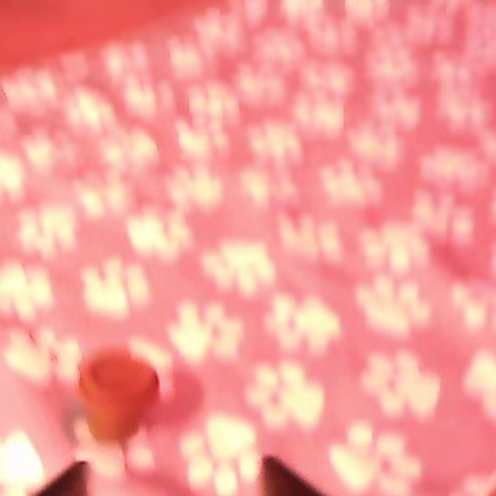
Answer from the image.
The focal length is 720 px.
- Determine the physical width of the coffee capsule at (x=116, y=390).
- 1.2 inches.
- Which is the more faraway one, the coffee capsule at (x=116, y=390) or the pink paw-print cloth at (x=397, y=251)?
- The pink paw-print cloth.
